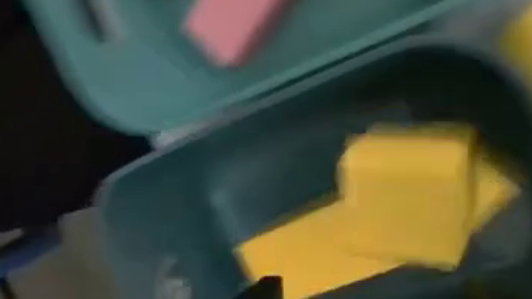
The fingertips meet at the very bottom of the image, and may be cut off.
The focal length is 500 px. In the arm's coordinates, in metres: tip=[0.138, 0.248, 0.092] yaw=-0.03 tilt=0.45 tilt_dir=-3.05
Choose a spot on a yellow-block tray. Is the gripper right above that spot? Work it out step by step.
Yellow-block tray: at (304, 167)
Where the gripper would land: (438, 217)
Gap right in the picture ≈ -0.064 m
Gap up in the picture ≈ -0.004 m
Picture right, in the arm's axes = (cos(yaw), sin(yaw)) = (cos(-0.03), sin(-0.03)) = (1.000, -0.030)
Picture up, in the arm's axes = (-sin(yaw), cos(yaw)) = (0.030, 1.000)
Move = gap right × picture right + gap up × picture up = -0.064 × (1.000, -0.030) + (-0.004) × (0.030, 1.000) = (-0.064, -0.002) m
New position = tip + move = (0.138, 0.248) + (-0.064, -0.002) = (0.074, 0.246) m
Length of the move = √((-0.064)² + (-0.002)²) = 0.064 m
Lined up (within 0.02 m)? 0.064 ≥ 0.02, so no
